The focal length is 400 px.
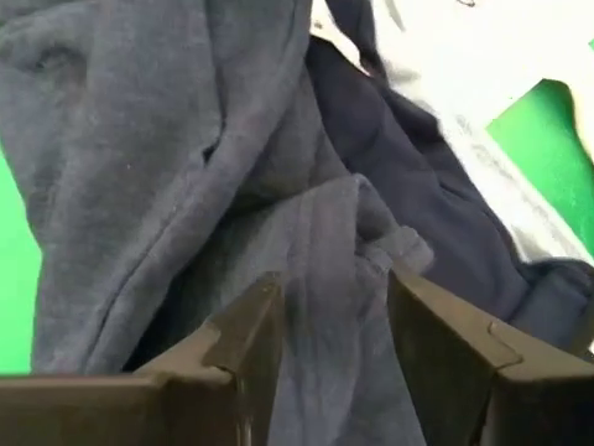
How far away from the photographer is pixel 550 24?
0.30 meters

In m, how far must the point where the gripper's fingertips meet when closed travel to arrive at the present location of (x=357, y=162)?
0.09

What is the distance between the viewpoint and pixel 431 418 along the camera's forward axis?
82mm

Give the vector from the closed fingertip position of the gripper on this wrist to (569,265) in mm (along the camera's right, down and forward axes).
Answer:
(112, 0, 69)

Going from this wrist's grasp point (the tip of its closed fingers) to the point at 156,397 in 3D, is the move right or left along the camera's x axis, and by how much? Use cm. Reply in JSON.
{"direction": "left", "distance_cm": 2.2}

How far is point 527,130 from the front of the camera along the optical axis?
291 millimetres

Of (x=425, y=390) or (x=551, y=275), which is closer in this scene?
(x=425, y=390)

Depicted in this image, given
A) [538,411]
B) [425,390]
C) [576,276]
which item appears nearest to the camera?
[538,411]

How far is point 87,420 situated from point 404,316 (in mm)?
73

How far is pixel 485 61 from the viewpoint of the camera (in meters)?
0.29

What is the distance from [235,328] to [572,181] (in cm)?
30.6

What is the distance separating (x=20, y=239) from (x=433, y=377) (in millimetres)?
277

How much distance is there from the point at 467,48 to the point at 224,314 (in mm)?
299

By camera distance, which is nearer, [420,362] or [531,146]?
[420,362]

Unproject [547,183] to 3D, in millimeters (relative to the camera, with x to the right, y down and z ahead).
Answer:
(180, -28, 287)

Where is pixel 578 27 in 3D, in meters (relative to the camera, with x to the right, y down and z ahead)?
(0.213, -0.147, 0.302)

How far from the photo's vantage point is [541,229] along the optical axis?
0.22 meters

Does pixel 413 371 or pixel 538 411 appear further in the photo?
pixel 413 371

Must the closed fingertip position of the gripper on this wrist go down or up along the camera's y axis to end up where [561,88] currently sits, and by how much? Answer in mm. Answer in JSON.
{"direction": "up", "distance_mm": 118}

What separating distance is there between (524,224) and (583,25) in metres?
0.20

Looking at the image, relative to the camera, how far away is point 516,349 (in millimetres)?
62

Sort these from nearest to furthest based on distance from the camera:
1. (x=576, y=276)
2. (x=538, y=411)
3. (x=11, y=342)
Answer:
(x=538, y=411), (x=576, y=276), (x=11, y=342)

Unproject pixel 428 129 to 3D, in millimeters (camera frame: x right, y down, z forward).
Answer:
(68, -48, 206)

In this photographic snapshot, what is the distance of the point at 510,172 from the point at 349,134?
0.11m

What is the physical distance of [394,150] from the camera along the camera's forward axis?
182 mm

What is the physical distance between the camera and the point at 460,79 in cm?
29.1

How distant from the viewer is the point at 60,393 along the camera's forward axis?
0.115 ft
